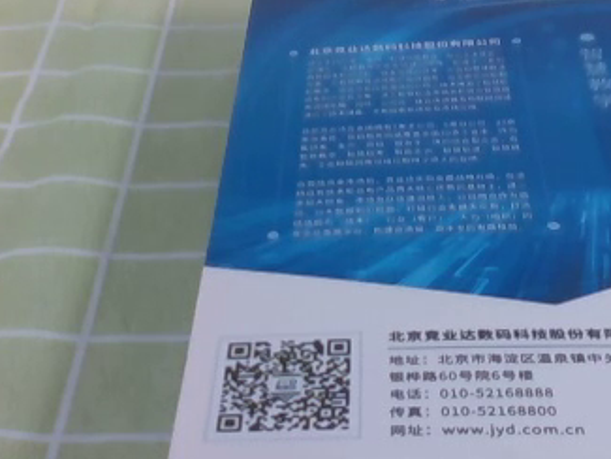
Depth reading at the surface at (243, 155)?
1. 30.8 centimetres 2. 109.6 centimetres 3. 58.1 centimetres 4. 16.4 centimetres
1
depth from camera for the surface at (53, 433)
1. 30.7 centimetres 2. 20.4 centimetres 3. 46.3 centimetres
1
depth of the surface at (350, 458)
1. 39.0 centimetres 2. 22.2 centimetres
2
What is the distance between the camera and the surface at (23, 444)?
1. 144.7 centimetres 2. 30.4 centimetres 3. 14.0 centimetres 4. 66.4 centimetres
2
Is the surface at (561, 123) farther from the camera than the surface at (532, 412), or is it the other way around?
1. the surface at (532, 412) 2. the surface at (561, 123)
2
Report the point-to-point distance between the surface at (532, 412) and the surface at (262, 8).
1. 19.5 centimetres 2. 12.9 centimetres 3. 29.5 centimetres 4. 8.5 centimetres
1
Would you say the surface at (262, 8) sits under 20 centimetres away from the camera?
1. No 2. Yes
1
